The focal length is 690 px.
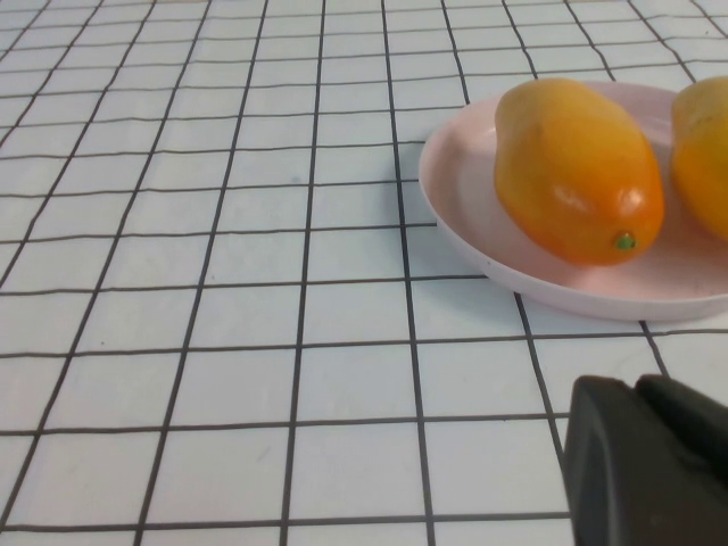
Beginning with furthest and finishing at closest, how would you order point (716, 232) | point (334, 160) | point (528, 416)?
point (334, 160) → point (716, 232) → point (528, 416)

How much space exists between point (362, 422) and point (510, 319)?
0.08m

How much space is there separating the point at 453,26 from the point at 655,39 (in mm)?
146

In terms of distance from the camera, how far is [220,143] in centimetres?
42.1

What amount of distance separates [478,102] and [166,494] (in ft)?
0.89

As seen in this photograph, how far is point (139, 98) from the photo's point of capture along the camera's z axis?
1.540ft

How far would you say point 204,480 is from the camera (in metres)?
0.25

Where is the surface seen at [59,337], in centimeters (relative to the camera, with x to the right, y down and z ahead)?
(-13.2, 2.1, 30.5)

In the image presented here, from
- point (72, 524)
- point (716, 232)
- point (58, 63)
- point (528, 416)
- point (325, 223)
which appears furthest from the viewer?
point (58, 63)

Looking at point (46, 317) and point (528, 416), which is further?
point (46, 317)

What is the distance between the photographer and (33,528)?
0.780ft

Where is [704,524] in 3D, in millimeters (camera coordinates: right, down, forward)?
(33, 23, 67)

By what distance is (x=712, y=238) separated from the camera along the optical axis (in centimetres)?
32.7

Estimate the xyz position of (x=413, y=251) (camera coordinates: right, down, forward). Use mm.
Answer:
(26, -18, 337)

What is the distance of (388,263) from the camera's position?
1.089 feet

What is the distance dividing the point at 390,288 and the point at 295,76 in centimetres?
22.9

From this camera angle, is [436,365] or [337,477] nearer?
[337,477]

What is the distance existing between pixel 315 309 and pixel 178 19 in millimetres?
369

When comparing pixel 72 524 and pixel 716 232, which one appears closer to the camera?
pixel 72 524

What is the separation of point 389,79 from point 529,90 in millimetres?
153

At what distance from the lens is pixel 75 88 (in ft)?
1.59

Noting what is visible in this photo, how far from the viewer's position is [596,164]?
28.3 centimetres

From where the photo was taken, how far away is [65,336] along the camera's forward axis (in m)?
0.30
